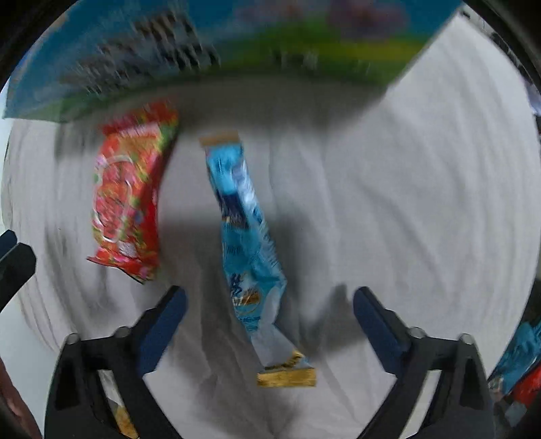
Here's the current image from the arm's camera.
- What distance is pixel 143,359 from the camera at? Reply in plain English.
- 0.051m, roughly.
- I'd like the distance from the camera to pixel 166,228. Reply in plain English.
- 0.124m from the camera.
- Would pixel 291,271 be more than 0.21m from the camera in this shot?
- no
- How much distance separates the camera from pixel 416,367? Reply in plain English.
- I'd say 0.042m.
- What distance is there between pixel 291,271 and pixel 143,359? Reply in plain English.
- My estimate is 0.090m.
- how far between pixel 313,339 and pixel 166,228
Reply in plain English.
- My estimate is 0.120m.
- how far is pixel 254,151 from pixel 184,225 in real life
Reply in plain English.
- Close to 0.063m.
